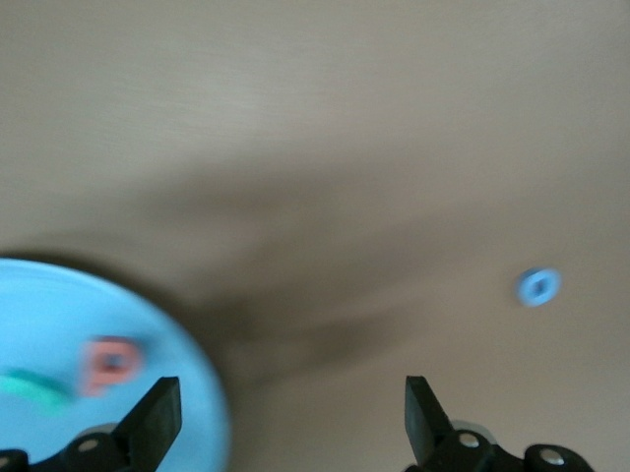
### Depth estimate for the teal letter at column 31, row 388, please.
19.9 cm

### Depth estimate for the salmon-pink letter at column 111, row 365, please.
20.4 cm

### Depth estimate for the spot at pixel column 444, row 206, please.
23.6 cm

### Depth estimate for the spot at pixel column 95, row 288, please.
18.4 cm

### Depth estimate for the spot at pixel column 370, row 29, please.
20.5 cm

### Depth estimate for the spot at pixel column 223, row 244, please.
21.3 cm

